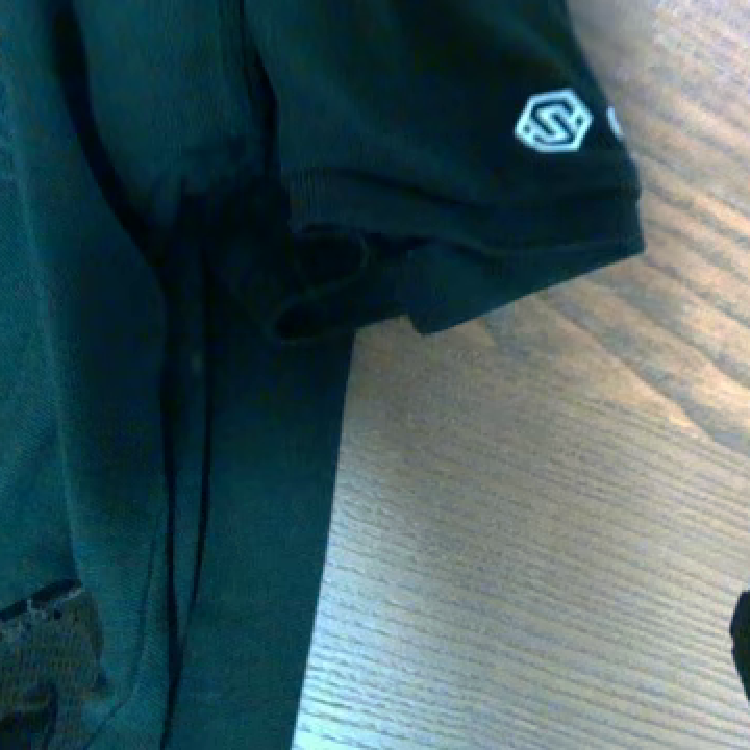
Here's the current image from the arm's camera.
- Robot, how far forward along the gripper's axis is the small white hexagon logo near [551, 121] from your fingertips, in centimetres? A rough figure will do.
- approx. 12 cm
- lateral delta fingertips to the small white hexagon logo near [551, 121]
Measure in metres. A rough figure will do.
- 0.03 m right
